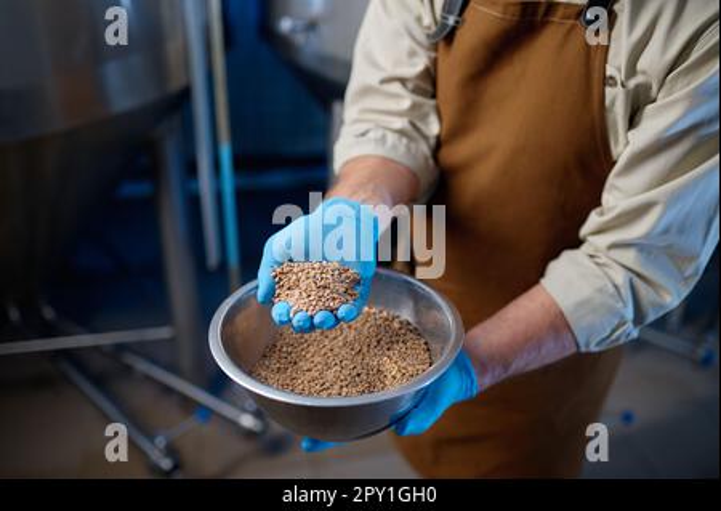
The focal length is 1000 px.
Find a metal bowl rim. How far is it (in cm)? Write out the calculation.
Position in the image: (334, 402)
Edge pixels: (215, 361), (459, 351)
Size in the image = √((459 − 215)² + (361 − 351)²) = 244 px
True size ≈ 24.4 cm
Depth = focal length × true size ÷ size in the image = 1000 × 24.4 ÷ 244 = 100.0 cm
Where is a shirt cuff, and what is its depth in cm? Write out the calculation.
Position in the image: (391, 152)
Edge pixels: (338, 140), (438, 172)
Size in the image = √((438 − 338)² + (172 − 140)²) = 105 px
True size ≈ 13.3 cm
Depth = focal length × true size ÷ size in the image = 1000 × 13.3 ÷ 105 = 126.7 cm
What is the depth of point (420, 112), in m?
1.283
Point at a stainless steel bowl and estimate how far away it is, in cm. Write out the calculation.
Position in the image: (335, 414)
Edge pixels: (223, 369), (460, 346)
Size in the image = √((460 − 223)² + (369 − 346)²) = 238 px
True size ≈ 25.5 cm
Depth = focal length × true size ÷ size in the image = 1000 × 25.5 ÷ 238 = 107.1 cm
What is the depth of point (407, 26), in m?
1.264
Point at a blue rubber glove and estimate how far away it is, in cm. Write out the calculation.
Position in the image: (428, 402)
Edge pixels: (305, 450), (476, 378)
Size in the image = √((476 − 305)² + (450 − 378)²) = 186 px
True size ≈ 21.1 cm
Depth = focal length × true size ÷ size in the image = 1000 × 21.1 ÷ 186 = 113.4 cm
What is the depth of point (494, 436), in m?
1.421
